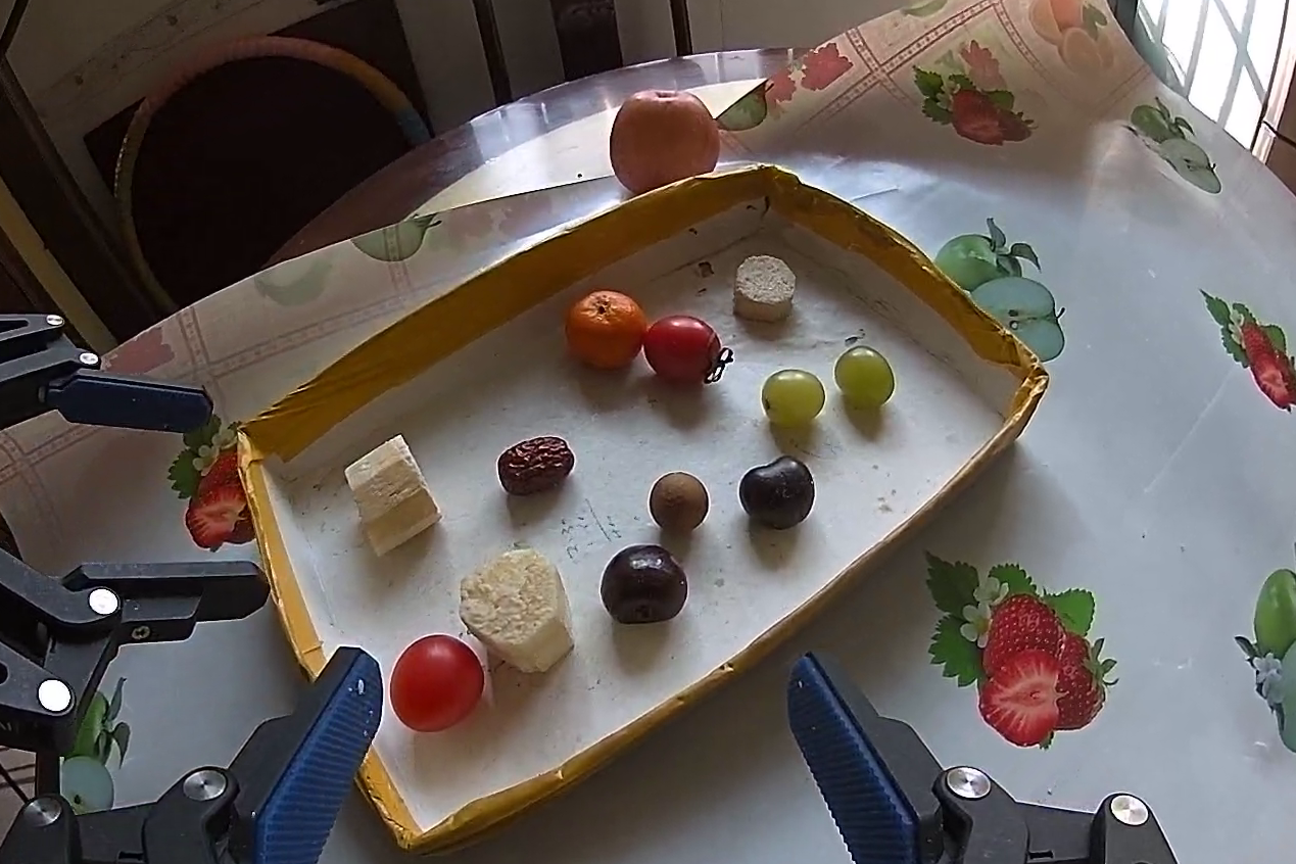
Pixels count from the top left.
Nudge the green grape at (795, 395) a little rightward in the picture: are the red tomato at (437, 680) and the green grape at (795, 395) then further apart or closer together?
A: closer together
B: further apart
B
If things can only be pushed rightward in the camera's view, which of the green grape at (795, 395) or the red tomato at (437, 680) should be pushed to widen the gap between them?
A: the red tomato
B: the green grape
B
